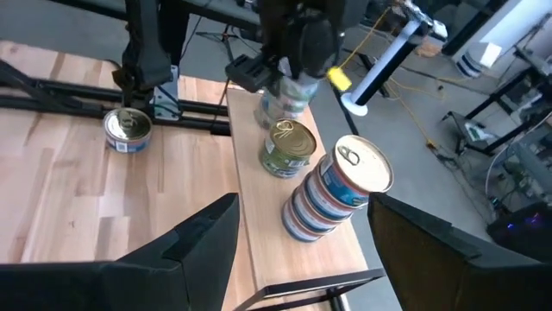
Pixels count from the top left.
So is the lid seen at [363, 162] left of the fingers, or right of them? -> right
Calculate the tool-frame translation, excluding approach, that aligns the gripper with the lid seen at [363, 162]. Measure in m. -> right: 0.092 meters / down: 0.077 meters
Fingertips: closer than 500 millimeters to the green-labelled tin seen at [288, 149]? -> yes
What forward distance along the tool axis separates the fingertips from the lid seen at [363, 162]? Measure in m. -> approximately 0.230 meters
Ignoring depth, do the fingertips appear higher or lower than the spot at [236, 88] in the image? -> lower
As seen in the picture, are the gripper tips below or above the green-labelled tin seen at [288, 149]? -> below
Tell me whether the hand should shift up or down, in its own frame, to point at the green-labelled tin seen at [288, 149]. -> down
